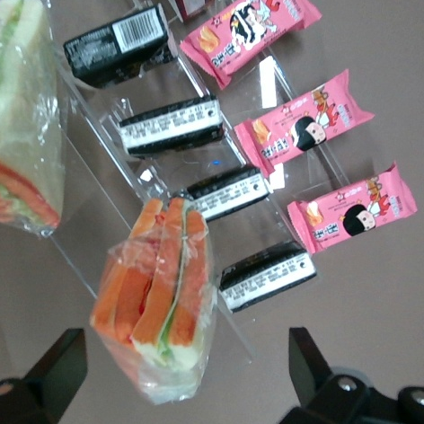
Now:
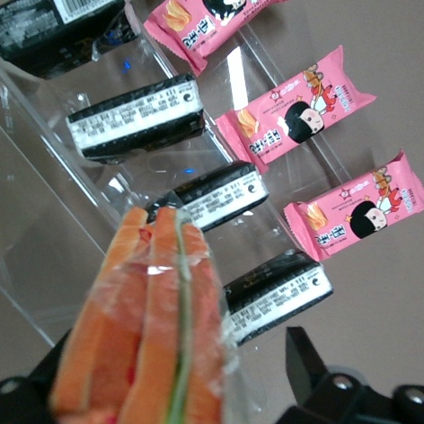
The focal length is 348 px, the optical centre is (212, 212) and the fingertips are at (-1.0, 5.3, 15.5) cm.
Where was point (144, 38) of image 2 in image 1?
[180, 58]
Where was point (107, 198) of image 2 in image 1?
[142, 184]
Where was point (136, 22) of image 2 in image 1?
[174, 46]
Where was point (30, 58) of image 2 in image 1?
[94, 76]
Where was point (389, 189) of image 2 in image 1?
[379, 195]
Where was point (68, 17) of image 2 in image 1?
[125, 48]
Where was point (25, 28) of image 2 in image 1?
[93, 54]
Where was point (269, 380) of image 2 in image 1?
[266, 354]
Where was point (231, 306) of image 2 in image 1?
[233, 279]
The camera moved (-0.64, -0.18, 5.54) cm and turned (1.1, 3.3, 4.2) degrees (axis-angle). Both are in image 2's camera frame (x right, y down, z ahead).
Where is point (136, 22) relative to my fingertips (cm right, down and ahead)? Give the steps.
Same point in image 1: (174, 46)
Lens distortion: small
Corrected for the turn = (174, 46) rotated by (-1.1, -3.3, -4.2) degrees = (142, 57)
Parallax in y = 57 - 22 = 35 px
Pixels from centre = 57 - 212 = -155 px
Depth = (focal length · move down - pixels from centre · move ahead) / parallax = (348 · (-0.18) - (-155) · 5.54) / 35 = (-62.64 - (-858.7)) / 35 = 796.06 / 35 = 22.7 cm
Right of the camera ≈ -5.0 cm
Down from the camera ≈ -12.6 cm
From the fingertips = (right, down, depth) - fingertips = (-5.0, -12.6, 22.7) - (-1.0, 5.3, 15.5) = (-4.0, -17.9, 7.2) cm
Between the fingers? no
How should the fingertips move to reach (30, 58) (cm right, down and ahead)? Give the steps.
Same point in image 1: (94, 76)
Lens distortion: small
Corrected for the turn = (94, 76) rotated by (-1.1, -3.3, -4.2) degrees = (62, 91)
Parallax in y = 91 - 58 = 33 px
Pixels from centre = 91 - 212 = -121 px
Depth = (focal length · move down - pixels from centre · move ahead) / parallax = (348 · (-0.18) - (-121) · 5.54) / 33 = (-62.64 - (-670.34)) / 33 = 607.7 / 33 = 18.4 cm
Right of the camera ≈ -9.7 cm
Down from the camera ≈ -8.3 cm
From the fingertips = (right, down, depth) - fingertips = (-9.7, -8.3, 18.4) - (-1.0, 5.3, 15.5) = (-8.7, -13.6, 2.9) cm
Between the fingers? no
